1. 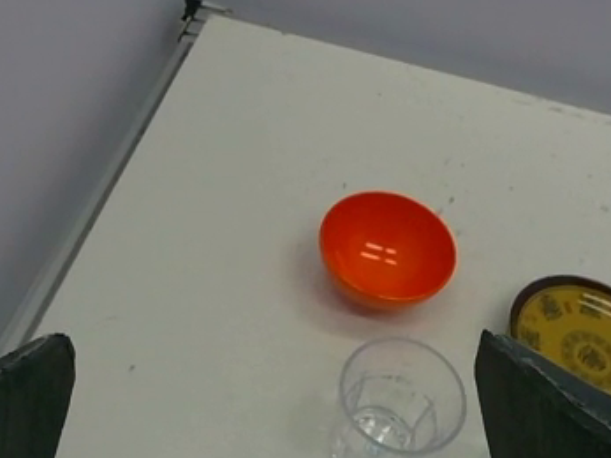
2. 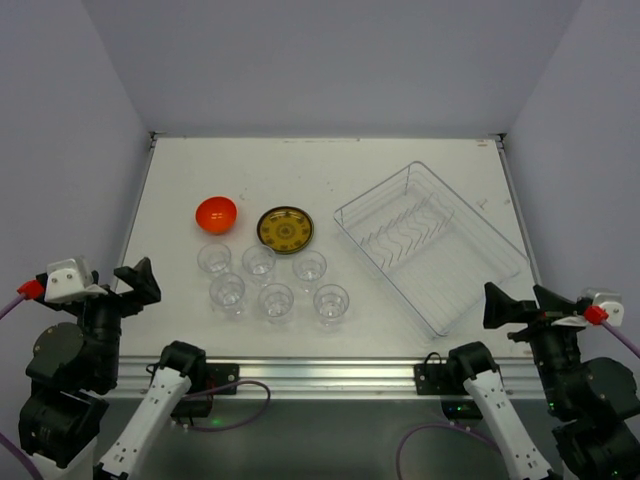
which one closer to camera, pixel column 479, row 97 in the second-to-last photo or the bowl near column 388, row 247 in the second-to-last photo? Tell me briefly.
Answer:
The bowl near column 388, row 247 in the second-to-last photo is in front.
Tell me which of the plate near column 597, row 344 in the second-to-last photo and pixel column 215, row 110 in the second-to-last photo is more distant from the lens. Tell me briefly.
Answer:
Pixel column 215, row 110 in the second-to-last photo, it's more distant.
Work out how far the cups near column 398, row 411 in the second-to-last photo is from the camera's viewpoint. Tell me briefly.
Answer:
The camera is 52.1 cm from the cups near column 398, row 411 in the second-to-last photo.
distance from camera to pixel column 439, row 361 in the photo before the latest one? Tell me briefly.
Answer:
That's 55.3 cm.
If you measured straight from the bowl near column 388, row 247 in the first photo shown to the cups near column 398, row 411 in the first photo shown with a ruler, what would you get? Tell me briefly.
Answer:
14.0 cm or so.
